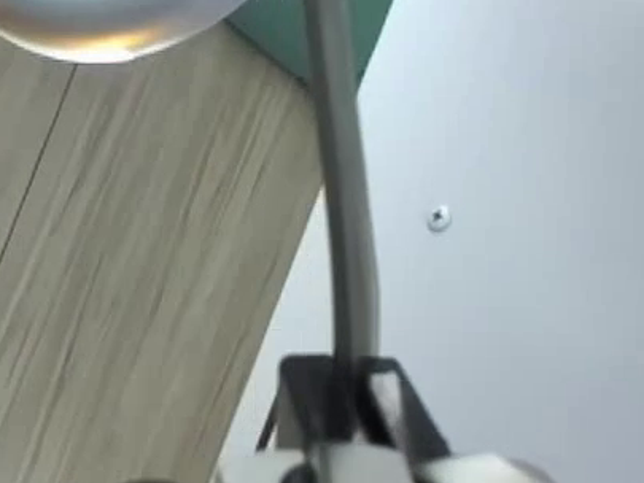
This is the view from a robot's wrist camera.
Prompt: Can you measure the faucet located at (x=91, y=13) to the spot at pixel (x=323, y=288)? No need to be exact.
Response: ~6 in

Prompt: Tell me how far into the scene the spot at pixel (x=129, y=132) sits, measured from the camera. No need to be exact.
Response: The depth is 76 in.

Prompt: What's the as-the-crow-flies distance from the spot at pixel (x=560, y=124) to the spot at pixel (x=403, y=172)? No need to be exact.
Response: My estimate is 2 in.

